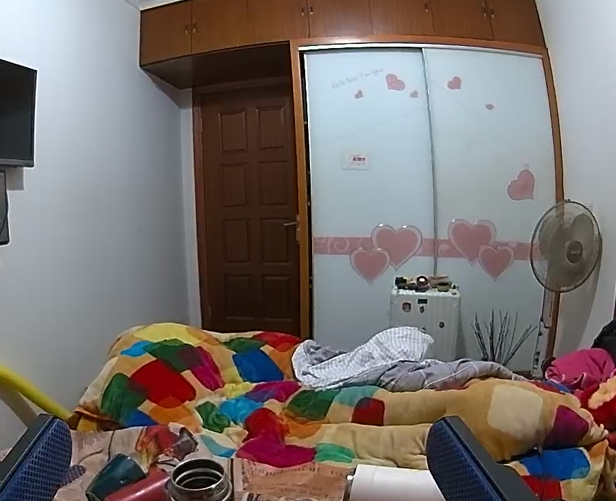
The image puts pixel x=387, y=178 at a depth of 8 feet.
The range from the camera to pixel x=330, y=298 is 8 feet.
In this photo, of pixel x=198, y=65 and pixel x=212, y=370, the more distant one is pixel x=198, y=65.
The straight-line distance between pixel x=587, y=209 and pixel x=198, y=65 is 8 feet.
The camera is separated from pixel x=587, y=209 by 6 feet.
